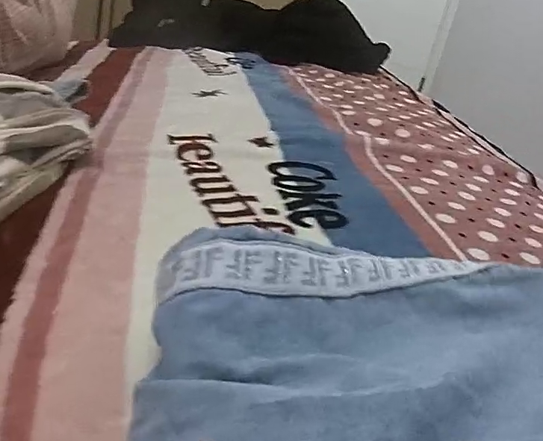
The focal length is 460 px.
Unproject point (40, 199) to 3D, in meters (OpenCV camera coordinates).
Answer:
(-0.194, -0.028, 0.353)

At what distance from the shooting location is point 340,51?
971mm

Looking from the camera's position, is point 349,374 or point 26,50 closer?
point 349,374

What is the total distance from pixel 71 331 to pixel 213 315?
10.2cm

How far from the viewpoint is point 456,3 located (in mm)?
2550

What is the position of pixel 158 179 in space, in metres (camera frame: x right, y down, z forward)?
(-0.102, -0.040, 0.407)

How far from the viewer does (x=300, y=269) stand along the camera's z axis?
20.9cm

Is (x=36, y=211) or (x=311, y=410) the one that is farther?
(x=36, y=211)

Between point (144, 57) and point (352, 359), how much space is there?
2.937 feet

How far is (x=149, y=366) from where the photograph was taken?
215 millimetres

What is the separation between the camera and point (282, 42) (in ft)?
3.266

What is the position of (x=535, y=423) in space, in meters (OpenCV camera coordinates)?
(0.104, 0.076, 0.145)

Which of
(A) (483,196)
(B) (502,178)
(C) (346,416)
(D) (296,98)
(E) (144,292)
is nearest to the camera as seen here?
(C) (346,416)

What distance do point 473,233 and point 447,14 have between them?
276.1 cm

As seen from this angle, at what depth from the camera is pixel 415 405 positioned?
14.6 centimetres

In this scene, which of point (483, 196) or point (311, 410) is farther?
point (483, 196)

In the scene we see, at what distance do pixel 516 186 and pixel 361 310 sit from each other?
43.5cm

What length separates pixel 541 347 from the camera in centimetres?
18.7

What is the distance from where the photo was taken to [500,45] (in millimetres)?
2191

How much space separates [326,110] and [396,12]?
2.326 metres

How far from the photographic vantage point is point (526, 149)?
6.618ft

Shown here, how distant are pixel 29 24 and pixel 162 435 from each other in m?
0.821

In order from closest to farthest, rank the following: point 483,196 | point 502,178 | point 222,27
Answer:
point 483,196
point 502,178
point 222,27
